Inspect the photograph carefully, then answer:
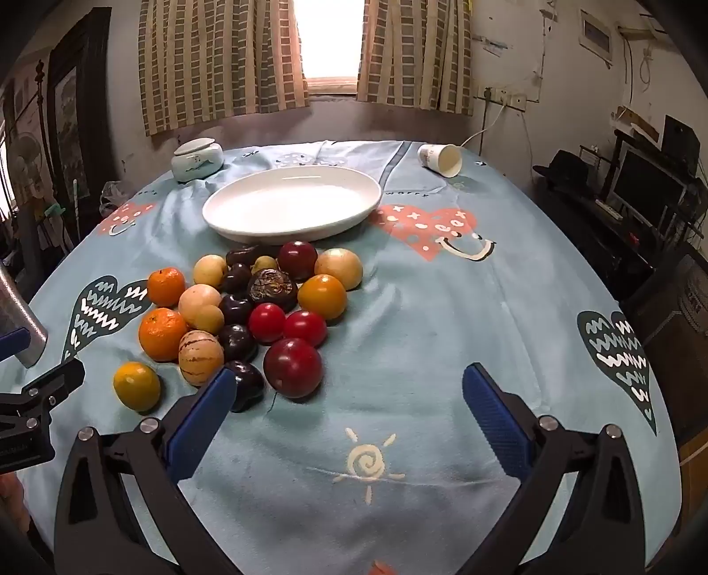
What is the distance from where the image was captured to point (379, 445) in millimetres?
152

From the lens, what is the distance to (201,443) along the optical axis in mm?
72

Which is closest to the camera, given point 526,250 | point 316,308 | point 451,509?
point 451,509

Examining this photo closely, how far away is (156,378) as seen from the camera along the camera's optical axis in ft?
0.531

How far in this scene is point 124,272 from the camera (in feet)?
0.923

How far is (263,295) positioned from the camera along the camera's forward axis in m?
0.225

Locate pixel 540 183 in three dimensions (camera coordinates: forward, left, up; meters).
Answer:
(1.054, -0.960, 0.532)

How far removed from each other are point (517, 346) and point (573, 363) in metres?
0.063

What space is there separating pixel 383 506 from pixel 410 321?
0.151m

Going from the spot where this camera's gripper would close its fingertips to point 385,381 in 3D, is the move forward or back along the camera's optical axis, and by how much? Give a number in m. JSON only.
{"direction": "forward", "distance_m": 0.059}

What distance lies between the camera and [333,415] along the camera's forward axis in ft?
0.552

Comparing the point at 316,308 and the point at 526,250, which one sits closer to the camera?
the point at 316,308

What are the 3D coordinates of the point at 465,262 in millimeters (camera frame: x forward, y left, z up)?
(287, -130, 30)

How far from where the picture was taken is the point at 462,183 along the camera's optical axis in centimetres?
47.0

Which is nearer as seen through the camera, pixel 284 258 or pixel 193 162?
pixel 284 258

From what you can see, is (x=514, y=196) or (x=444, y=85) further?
(x=444, y=85)

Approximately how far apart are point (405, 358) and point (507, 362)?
0.288ft

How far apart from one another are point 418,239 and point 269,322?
206 mm

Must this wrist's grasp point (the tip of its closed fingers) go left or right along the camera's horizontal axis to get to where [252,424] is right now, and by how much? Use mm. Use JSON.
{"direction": "left", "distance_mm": 67}

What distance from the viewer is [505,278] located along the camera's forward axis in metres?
0.266

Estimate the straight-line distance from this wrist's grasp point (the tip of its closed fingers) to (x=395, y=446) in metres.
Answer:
0.072

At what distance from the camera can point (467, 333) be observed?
0.218 m

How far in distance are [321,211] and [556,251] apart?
1.122 feet

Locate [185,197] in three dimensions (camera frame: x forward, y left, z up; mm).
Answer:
(441, 323, 178)

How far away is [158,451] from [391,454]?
0.136 m

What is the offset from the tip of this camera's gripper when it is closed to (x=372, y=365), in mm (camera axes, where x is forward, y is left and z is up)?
(69, -15, -21)

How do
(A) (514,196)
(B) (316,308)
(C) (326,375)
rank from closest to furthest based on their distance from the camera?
(C) (326,375)
(B) (316,308)
(A) (514,196)
